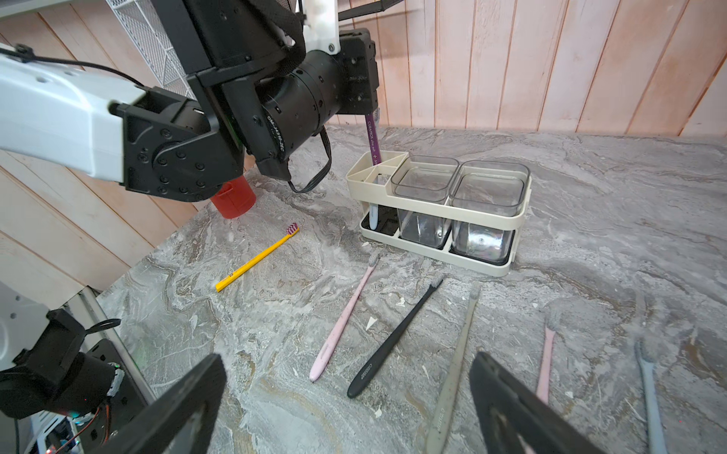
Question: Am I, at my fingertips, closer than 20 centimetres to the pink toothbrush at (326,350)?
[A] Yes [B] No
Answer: B

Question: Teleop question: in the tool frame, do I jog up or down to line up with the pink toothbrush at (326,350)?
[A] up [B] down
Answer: B

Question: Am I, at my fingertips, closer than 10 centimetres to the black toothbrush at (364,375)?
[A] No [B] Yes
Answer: A

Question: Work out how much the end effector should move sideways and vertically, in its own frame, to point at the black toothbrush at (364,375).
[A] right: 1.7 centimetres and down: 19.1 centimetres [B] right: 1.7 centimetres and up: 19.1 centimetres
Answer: A

